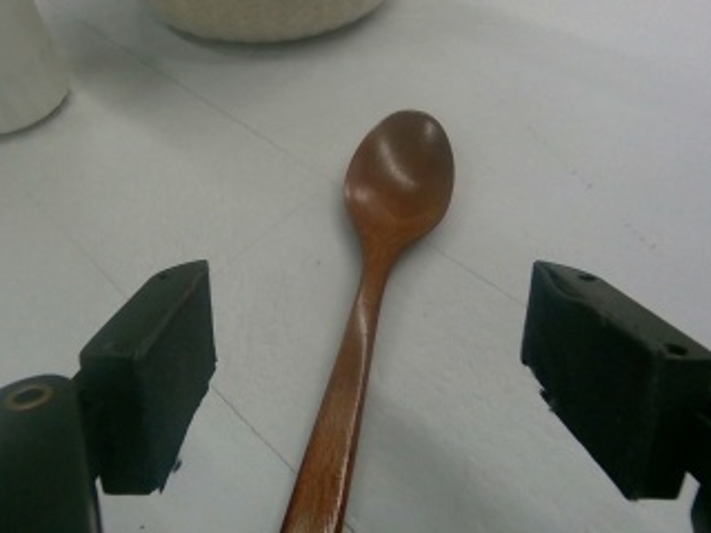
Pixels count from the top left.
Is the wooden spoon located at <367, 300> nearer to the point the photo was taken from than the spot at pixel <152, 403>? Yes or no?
No

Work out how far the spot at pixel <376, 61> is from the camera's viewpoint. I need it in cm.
25.8

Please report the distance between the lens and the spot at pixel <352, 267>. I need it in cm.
17.9

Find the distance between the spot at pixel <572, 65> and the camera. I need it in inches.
10.2

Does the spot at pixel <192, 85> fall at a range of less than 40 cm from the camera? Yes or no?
Yes

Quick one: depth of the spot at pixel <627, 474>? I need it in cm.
7.3

